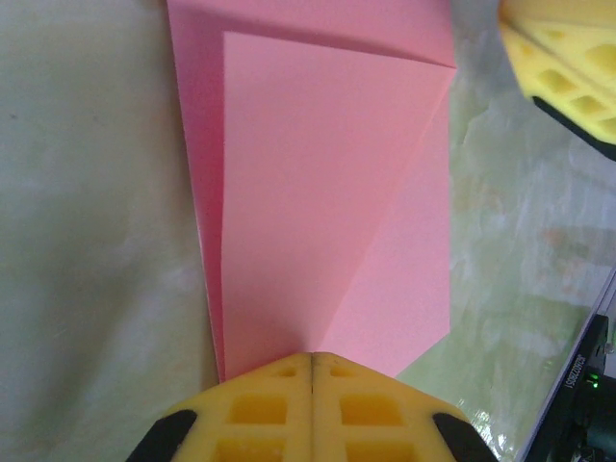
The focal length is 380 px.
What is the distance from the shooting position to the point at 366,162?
99 mm

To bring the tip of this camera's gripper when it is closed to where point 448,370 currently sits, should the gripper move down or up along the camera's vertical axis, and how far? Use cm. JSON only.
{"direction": "down", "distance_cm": 2.8}

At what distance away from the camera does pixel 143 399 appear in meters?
0.069

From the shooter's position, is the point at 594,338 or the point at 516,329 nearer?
the point at 516,329

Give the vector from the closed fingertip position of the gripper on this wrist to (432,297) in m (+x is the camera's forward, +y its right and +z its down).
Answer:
(0.043, 0.045, -0.005)

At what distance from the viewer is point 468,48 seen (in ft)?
0.450

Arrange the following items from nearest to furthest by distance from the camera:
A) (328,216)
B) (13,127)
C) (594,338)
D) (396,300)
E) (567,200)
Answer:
1. (13,127)
2. (328,216)
3. (396,300)
4. (567,200)
5. (594,338)

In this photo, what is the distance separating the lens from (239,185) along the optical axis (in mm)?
74

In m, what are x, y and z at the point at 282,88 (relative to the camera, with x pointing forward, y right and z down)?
(0.078, -0.005, -0.029)

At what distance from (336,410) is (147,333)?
36 millimetres

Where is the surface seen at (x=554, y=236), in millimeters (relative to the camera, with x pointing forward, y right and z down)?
(245, 161, 4)

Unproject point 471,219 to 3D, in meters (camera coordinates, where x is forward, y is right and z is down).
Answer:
(0.155, 0.067, -0.004)

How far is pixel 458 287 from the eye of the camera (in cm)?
15.4

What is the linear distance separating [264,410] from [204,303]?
24 mm

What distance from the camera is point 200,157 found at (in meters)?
0.068

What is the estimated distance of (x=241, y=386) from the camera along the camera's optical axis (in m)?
0.073

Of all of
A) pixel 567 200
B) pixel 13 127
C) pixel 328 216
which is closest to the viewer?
pixel 13 127

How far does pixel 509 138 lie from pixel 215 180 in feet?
0.508

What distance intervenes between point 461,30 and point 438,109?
34 mm

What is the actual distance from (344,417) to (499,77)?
15.2 centimetres

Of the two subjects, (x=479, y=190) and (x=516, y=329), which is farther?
(x=516, y=329)

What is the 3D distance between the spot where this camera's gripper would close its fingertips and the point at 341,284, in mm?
18

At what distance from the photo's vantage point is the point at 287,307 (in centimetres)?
8.7

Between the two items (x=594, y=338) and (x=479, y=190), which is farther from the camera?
(x=594, y=338)

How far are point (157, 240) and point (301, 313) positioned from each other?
39 millimetres

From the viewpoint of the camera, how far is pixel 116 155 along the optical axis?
0.061m

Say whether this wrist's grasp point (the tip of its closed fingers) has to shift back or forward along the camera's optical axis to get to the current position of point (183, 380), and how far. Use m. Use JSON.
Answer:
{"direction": "back", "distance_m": 0.021}
